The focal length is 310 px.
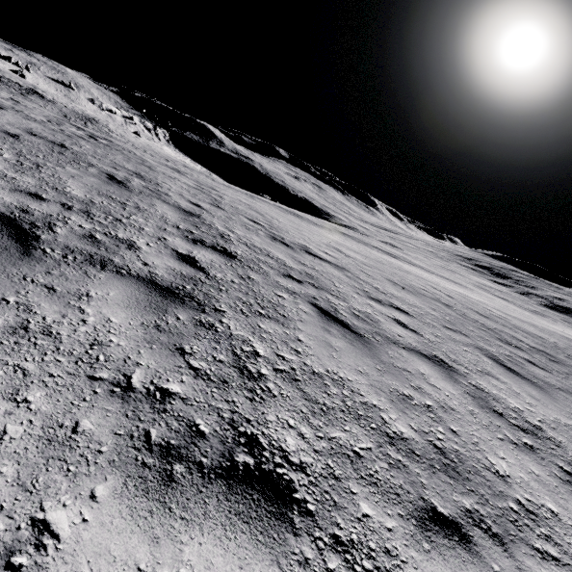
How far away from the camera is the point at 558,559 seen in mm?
2292

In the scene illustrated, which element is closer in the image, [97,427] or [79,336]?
[97,427]

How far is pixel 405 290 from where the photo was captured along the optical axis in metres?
9.48

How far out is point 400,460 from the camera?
2.54 m

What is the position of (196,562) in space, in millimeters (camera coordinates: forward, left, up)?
(1400, 400, -1236)

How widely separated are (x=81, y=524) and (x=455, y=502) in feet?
8.16

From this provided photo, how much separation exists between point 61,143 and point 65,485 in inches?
363

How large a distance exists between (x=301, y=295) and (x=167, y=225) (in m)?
2.73

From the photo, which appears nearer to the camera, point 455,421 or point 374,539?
point 374,539

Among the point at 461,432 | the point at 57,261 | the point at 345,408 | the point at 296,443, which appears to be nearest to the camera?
the point at 296,443

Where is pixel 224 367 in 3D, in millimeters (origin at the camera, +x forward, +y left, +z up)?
(2683, 533, -705)

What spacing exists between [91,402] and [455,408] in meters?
3.80

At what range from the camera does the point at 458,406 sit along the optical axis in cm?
382

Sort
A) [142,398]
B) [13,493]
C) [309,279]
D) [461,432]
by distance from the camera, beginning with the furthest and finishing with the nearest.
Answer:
[309,279]
[461,432]
[142,398]
[13,493]

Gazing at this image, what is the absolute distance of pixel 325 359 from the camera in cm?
353

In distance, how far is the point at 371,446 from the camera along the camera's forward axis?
2557 mm

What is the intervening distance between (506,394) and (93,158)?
1020cm

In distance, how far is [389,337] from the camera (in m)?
5.02

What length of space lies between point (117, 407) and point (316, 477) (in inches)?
53.3

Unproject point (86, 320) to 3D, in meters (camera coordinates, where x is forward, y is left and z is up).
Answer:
(2.49, 1.63, -0.28)

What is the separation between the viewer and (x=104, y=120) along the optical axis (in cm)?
5840

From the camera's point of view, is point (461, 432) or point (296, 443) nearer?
point (296, 443)

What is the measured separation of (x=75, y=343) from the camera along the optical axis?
7.32 feet
